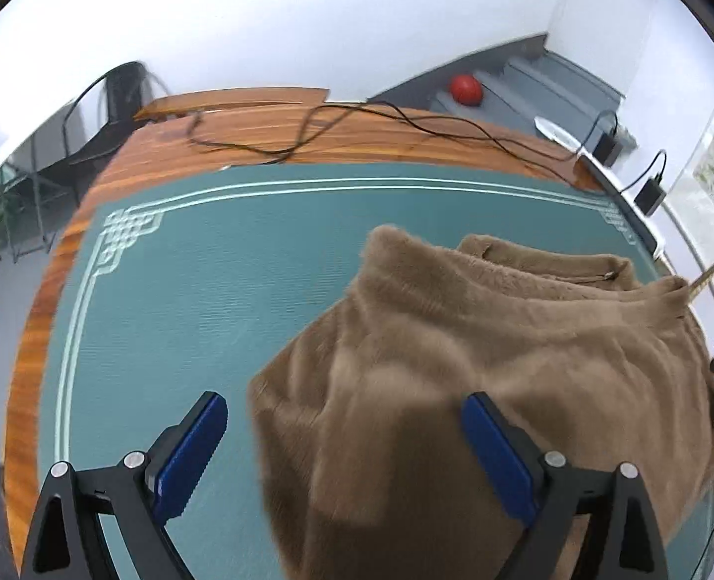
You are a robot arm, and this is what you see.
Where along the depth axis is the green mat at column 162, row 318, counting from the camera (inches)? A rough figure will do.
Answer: 7 in.
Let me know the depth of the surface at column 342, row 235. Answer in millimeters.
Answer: 242 mm.
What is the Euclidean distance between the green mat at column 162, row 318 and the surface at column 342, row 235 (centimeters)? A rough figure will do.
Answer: 15 cm.
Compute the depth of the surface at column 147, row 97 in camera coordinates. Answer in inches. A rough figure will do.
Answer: 46 in.
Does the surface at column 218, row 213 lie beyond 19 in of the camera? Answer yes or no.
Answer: No.
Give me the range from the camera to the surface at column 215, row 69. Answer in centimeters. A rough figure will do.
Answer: 118 cm.
